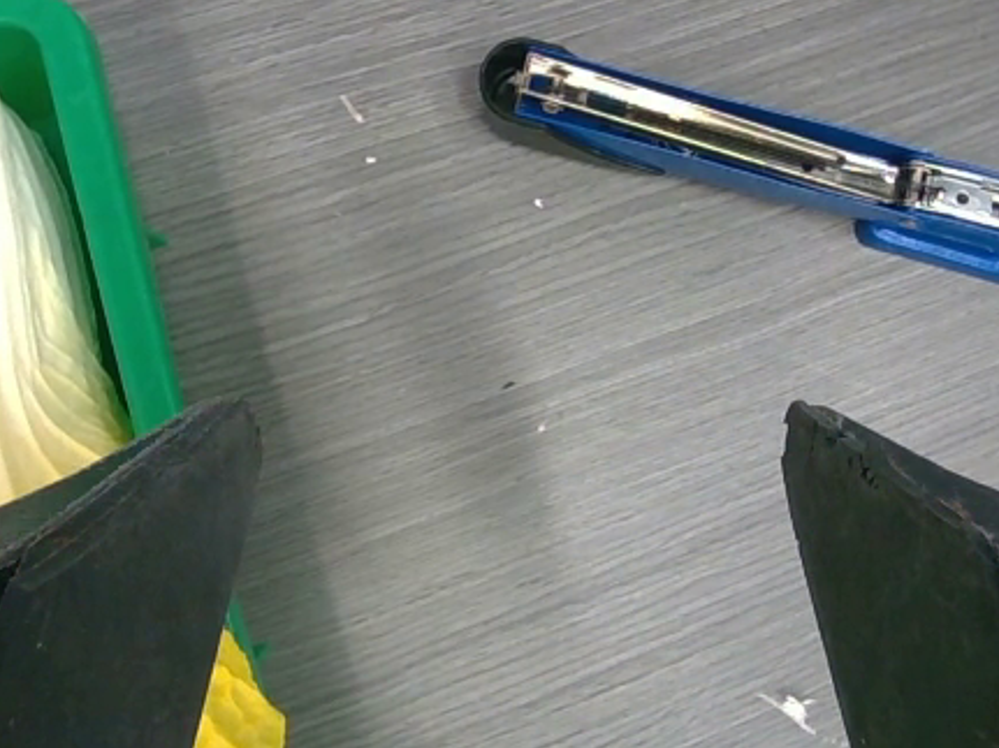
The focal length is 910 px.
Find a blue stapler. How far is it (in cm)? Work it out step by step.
Position in the image: (960, 216)
Edge pixels: (860, 241), (889, 141)
Apparent span = sqrt((889 - 860)^2 + (241 - 141)^2) = 104 px
Actual span ≈ 3.5 cm
Distance = focal length * actual span / apparent span = 910 * 3.5 / 104 = 30.6 cm
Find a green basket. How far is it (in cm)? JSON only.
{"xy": [12, 35], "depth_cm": 22.4}
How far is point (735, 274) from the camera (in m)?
0.31
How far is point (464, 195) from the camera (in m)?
0.29
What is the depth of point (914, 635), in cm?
10.0
